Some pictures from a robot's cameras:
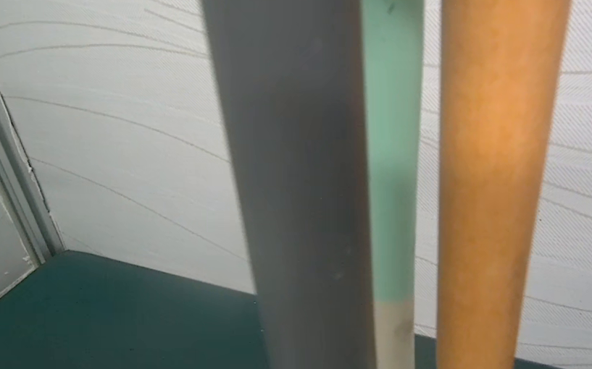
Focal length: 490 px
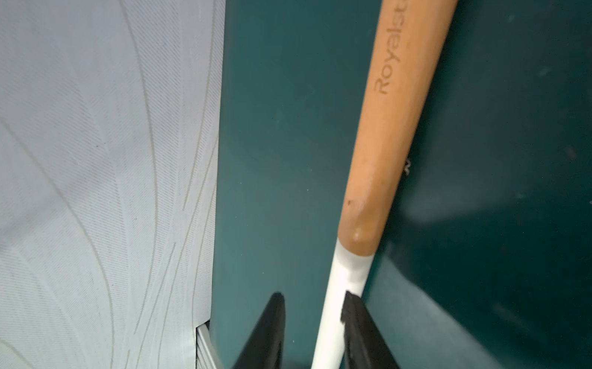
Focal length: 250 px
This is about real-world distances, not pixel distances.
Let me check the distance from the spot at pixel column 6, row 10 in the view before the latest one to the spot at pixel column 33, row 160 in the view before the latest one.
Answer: 7.1 inches
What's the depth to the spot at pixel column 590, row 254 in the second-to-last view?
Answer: 16.1 inches
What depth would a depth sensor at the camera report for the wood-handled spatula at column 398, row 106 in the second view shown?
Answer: 2.9 inches
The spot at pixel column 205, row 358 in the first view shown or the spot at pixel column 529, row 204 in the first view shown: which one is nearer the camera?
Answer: the spot at pixel column 529, row 204 in the first view shown
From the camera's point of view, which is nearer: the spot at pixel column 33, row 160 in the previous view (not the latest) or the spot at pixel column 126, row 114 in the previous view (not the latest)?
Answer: the spot at pixel column 126, row 114 in the previous view (not the latest)
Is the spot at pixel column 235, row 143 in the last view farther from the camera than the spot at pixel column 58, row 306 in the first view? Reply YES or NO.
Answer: NO
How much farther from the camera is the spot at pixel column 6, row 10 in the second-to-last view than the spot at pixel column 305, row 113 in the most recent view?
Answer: 18.2 inches
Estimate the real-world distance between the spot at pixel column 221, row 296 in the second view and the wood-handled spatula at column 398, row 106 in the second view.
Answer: 11.1 inches
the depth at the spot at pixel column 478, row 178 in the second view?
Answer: 2.9 inches
